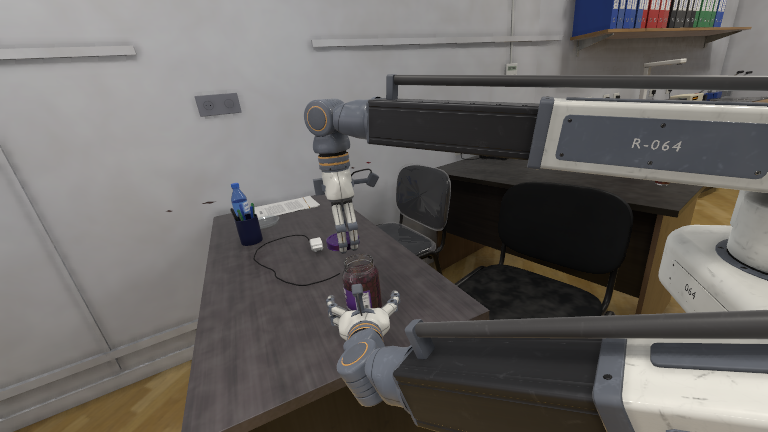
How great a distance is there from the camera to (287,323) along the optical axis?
72.5cm

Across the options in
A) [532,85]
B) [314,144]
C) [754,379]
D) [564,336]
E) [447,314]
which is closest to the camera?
[754,379]

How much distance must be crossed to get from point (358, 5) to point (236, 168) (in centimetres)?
107.2

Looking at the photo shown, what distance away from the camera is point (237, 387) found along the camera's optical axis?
22.42 inches

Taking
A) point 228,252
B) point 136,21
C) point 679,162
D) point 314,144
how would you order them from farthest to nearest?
point 136,21 > point 228,252 > point 314,144 > point 679,162

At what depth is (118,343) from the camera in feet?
4.955

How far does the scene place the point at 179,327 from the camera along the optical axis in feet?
5.284

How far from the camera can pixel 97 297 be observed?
1422 millimetres

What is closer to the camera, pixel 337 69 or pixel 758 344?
pixel 758 344

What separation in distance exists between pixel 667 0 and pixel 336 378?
11.790 ft

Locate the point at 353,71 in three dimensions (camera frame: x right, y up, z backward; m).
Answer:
(-0.170, 0.804, -1.733)

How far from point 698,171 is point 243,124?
1.628m

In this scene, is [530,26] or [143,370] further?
[530,26]

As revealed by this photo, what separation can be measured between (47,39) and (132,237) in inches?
31.63

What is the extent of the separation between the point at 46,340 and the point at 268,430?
4.754 feet

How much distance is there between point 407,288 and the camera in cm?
80.8

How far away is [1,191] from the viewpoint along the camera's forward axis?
1187mm

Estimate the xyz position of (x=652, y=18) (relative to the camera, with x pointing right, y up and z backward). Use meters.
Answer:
(2.085, 1.534, -2.421)

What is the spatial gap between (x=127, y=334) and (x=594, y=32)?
352.3cm

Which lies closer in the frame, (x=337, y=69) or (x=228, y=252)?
(x=228, y=252)

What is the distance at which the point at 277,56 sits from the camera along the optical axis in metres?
1.529

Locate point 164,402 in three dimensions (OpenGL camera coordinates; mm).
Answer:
(-1022, -869, -1451)

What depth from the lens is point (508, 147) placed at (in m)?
0.427
